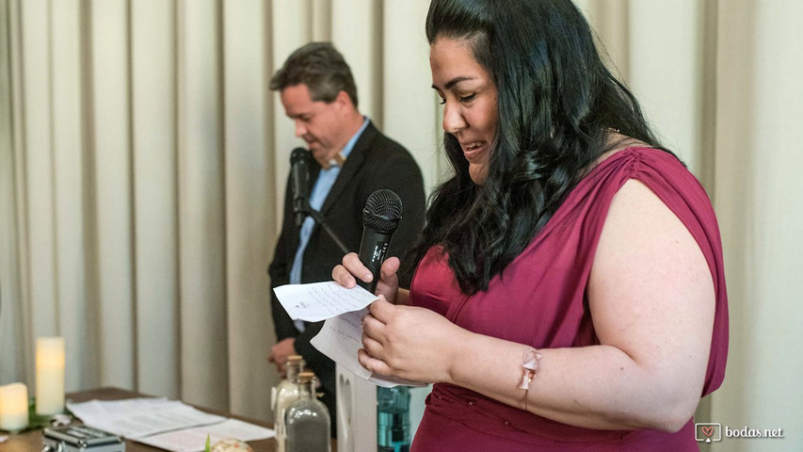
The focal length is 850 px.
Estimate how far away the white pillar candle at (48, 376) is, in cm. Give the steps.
Opposite edges: (49, 337), (49, 416)
Real size ≈ 22.8 cm
Apparent size = 416 − 337 = 79 px
Distance = focal length × real size / apparent size = 850 × 22.8 / 79 = 245.3 cm
